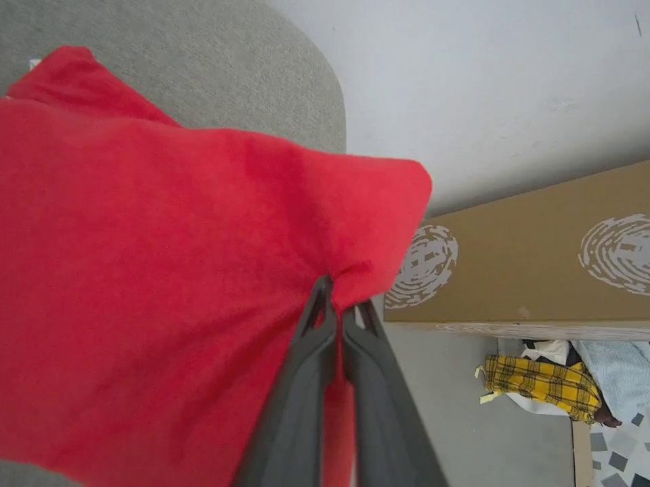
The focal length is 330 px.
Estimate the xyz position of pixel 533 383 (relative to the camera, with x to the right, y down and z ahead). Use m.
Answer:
(0.759, 0.514, 1.174)

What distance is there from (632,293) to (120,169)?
730mm

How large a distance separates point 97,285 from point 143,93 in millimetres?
130

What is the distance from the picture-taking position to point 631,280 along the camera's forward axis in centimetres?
53.7

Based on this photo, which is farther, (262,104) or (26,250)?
(262,104)

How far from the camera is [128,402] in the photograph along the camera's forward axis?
118mm

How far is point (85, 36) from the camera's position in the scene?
0.184 meters

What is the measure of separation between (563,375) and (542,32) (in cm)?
119.3

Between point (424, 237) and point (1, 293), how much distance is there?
2.848ft

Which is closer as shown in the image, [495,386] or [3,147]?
[3,147]

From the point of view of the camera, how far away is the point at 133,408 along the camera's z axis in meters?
0.118

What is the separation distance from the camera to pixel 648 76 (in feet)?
1.425

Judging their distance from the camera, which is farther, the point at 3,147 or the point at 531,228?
the point at 531,228

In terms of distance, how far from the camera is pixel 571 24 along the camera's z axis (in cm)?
38.1

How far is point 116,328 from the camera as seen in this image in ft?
0.401

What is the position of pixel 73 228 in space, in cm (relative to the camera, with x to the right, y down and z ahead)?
(-9.4, -0.5, 12.7)

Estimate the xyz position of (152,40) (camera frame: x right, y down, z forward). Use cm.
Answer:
(-10.9, -12.8, 21.1)

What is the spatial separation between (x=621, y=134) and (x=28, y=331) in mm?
802

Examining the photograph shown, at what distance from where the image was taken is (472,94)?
0.509 metres

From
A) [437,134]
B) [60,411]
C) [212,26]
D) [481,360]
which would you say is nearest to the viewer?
[60,411]

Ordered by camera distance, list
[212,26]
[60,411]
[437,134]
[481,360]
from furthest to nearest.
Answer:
[481,360] → [437,134] → [212,26] → [60,411]

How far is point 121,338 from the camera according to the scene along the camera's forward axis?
122 millimetres

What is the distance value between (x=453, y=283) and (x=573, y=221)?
0.278m
